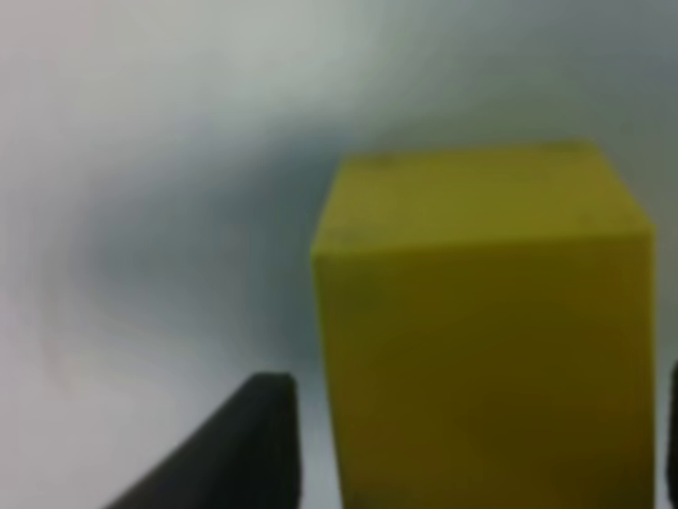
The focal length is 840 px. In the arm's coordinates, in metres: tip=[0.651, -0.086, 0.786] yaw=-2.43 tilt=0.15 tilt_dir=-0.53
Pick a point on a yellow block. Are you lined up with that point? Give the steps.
Yellow block: at (483, 313)
Spot straight below the gripper: (463, 412)
Error right in the image ≈ 0.001 m
Error up in the image ≈ 0.021 m
Image right, in the arm's axes = (cos(yaw), sin(yaw)) = (cos(-2.43), sin(-2.43)) = (-0.757, -0.653)
Image up, in the arm's axes = (-sin(yaw), cos(yaw)) = (0.653, -0.757)
Move = error right · image right + error up · image up = 0.001 · (-0.757, -0.653) + 0.021 · (0.653, -0.757) = (0.013, -0.017) m
New position = tip + move = (0.651, -0.086) + (0.013, -0.017) = (0.664, -0.103) m
Distance to move = √(0.013² + (-0.017)²) = 0.021 m
Lined up (within 0.02 m)? 0.021 ≥ 0.02, so no
